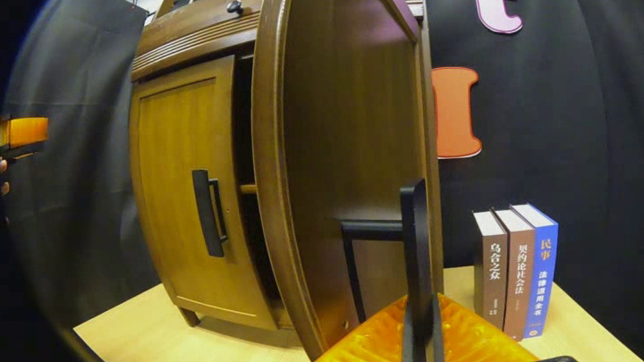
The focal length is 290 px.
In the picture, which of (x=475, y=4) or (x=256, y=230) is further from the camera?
(x=475, y=4)

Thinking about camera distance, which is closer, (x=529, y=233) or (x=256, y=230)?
(x=529, y=233)

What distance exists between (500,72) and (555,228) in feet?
2.069

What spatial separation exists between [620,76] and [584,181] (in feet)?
1.394

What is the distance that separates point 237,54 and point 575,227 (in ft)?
3.423

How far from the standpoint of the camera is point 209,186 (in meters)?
0.421

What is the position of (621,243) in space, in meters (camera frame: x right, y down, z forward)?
(0.898, 0.262, 0.506)

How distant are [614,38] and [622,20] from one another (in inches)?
3.56

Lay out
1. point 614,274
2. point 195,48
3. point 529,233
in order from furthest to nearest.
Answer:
1. point 614,274
2. point 195,48
3. point 529,233

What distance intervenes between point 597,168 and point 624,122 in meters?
0.200

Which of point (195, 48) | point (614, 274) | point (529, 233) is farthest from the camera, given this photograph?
point (614, 274)

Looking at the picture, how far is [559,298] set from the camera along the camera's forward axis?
0.425m

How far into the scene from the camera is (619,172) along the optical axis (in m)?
0.520

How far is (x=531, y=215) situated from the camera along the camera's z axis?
383 mm

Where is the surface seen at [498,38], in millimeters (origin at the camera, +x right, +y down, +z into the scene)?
(520, -515, 666)

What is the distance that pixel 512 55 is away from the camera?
65.9 centimetres

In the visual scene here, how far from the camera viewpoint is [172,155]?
0.452 meters

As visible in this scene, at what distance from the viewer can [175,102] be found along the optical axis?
1.428 ft

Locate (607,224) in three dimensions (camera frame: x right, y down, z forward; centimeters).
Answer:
(89.3, 19.3, 57.0)

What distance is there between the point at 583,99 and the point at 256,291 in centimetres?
105.6

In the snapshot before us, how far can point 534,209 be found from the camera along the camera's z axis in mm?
412

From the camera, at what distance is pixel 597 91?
554mm

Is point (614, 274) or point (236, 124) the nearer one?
point (236, 124)
